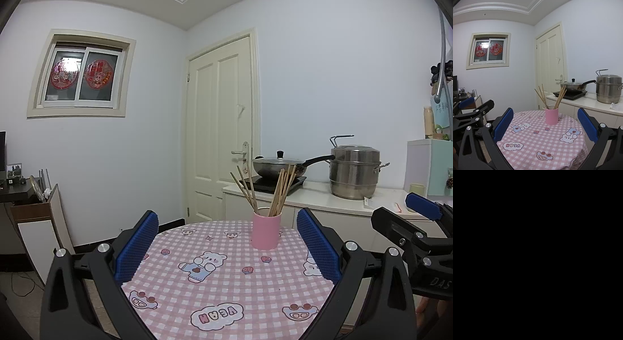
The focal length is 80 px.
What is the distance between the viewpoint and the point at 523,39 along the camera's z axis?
1.832 m

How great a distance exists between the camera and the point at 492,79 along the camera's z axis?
153.4 centimetres

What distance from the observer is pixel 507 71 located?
170.3 cm

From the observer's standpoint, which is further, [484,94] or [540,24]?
[540,24]

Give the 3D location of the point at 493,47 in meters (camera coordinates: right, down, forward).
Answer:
(-1.059, -0.871, 1.565)

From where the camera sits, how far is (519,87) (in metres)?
1.877

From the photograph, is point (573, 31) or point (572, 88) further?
point (573, 31)

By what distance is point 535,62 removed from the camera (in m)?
2.015

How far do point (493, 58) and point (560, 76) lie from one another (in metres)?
1.520

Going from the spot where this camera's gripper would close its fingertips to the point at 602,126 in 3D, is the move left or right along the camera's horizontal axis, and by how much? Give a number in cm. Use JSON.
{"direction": "right", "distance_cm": 5.7}

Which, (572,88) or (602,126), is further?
(572,88)

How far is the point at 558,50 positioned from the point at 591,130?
4.769 ft

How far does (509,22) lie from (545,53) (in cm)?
132.8

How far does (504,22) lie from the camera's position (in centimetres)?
149.2

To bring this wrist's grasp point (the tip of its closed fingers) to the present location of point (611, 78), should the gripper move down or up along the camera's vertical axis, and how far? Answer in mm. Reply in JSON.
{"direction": "up", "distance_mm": 93}

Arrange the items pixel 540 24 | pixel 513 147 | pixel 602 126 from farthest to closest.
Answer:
1. pixel 540 24
2. pixel 513 147
3. pixel 602 126

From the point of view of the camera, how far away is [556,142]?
290 millimetres

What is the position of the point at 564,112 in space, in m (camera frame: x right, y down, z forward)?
(0.245, 0.261, 0.709)

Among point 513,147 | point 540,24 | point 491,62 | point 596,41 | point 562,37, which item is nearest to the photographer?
point 513,147

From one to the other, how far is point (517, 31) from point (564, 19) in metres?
1.215

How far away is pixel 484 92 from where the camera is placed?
4.758 feet

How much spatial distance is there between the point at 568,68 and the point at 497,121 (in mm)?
1266

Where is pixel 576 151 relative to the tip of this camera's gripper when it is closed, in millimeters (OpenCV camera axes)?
(131, 226, 84)

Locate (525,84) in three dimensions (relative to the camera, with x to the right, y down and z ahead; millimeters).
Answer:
(-308, -2, 1943)

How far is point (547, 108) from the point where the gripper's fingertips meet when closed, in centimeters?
34.0

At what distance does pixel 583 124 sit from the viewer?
90 millimetres

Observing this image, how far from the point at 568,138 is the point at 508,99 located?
1656 mm
